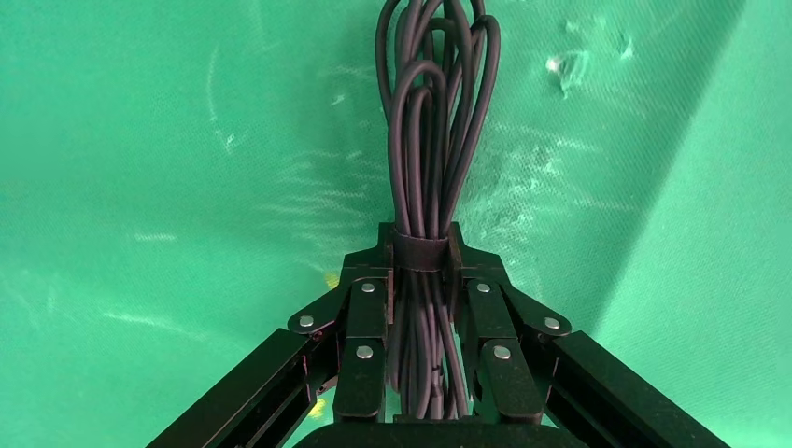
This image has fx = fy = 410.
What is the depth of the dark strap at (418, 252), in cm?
14.5
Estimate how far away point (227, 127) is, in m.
0.166
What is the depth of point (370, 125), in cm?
16.2
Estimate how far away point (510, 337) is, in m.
0.098
